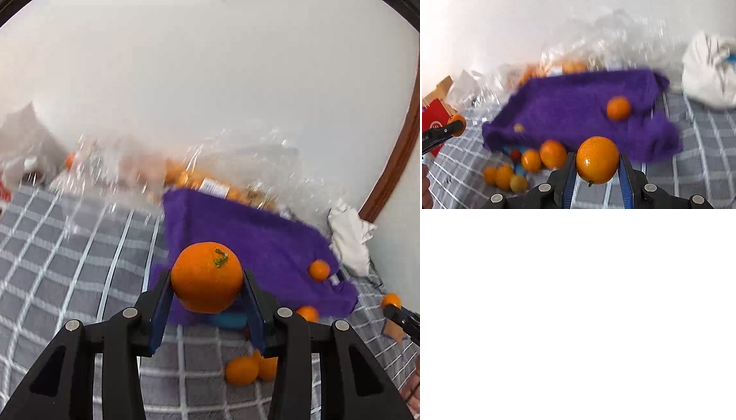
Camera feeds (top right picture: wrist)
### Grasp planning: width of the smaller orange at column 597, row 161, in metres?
0.030 m

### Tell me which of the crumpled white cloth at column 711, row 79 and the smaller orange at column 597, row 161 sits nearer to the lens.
The smaller orange

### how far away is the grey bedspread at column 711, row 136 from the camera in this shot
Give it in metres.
0.204 m

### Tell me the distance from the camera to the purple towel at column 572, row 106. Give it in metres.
0.338 m

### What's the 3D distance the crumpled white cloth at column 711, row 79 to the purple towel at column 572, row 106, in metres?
0.278 m

